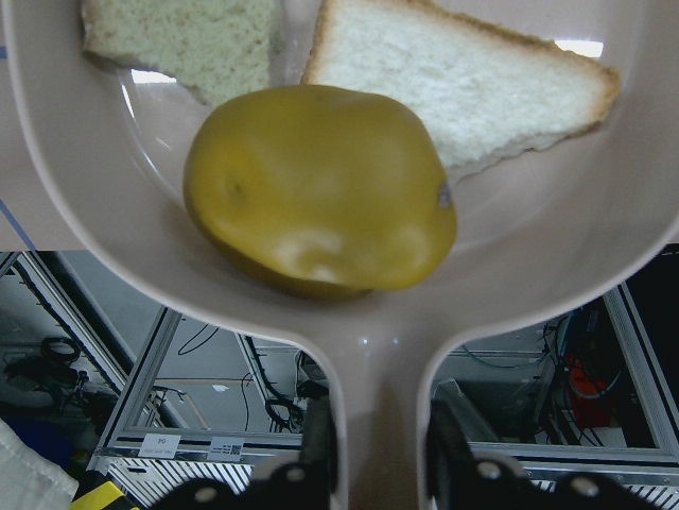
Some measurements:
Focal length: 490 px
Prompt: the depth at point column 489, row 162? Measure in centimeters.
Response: 18.7 cm

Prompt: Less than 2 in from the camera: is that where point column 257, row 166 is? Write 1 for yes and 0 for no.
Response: 0

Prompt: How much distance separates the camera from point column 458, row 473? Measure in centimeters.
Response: 11.6 cm

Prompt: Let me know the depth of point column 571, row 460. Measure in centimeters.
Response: 91.6 cm

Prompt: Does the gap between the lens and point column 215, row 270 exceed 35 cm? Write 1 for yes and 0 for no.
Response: 0

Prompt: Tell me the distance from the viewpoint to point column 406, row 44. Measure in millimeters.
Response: 175 mm

